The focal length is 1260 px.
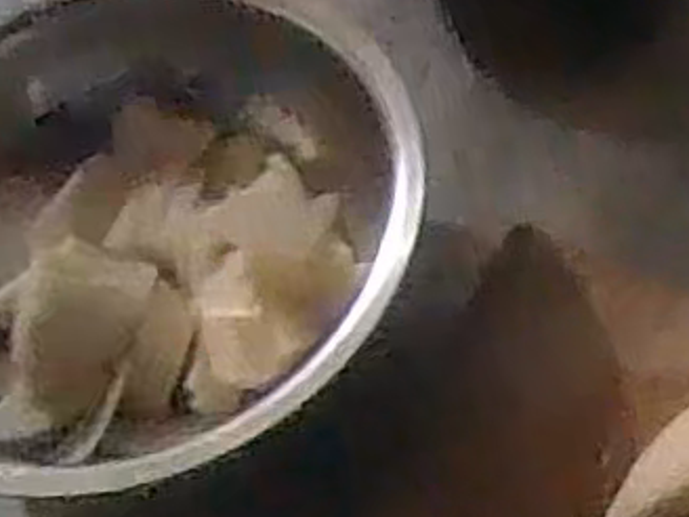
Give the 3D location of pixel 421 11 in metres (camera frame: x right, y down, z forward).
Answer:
(0.043, -0.135, 0.692)

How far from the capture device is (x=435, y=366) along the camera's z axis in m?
0.550

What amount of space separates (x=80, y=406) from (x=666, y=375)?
255 millimetres

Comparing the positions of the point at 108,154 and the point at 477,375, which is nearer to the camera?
the point at 477,375

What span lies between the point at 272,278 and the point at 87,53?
0.151 meters

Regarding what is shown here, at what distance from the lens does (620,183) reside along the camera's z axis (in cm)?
61.0

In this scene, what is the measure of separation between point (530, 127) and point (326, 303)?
0.516 ft

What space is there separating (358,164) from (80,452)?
190 millimetres

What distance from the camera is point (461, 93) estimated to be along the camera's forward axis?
0.651 meters

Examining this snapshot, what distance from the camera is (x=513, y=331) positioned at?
54.9 centimetres

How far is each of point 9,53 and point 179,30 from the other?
78mm

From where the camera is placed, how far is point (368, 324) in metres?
0.501

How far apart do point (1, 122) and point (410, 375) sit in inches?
9.03

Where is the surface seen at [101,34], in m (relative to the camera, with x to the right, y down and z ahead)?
(-0.114, -0.107, 0.620)

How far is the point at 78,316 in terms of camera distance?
575mm

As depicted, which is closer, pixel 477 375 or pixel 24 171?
pixel 477 375

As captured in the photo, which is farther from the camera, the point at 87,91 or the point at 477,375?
the point at 87,91

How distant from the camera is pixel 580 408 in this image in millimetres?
528

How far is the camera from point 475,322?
552 mm

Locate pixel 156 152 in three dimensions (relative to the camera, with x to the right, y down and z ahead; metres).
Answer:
(-0.090, -0.052, 0.629)

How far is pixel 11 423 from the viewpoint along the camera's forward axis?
0.563 meters
